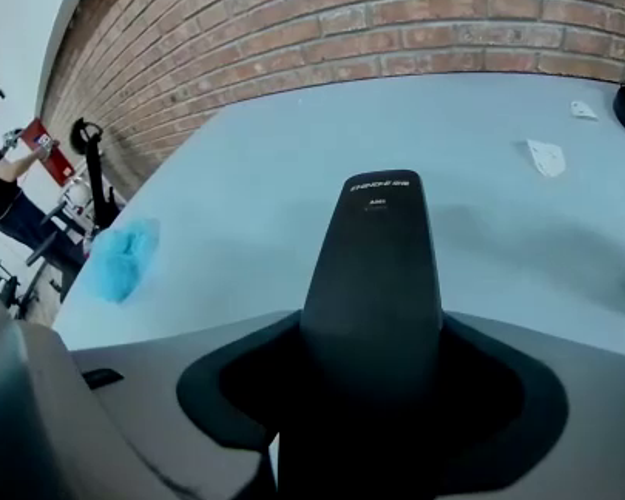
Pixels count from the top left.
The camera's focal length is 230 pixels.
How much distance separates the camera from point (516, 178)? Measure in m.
0.188

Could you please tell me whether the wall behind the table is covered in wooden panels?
No, it's brick.

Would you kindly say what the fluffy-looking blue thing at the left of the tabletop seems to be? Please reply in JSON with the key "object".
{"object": "crumpled blue cloth or similar soft material"}

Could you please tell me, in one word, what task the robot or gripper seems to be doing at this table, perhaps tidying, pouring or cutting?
Tidying

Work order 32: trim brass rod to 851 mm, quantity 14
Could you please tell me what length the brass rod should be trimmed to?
851 mm

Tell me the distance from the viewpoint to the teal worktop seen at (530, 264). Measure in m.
0.149

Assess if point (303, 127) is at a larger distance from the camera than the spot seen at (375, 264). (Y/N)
Y

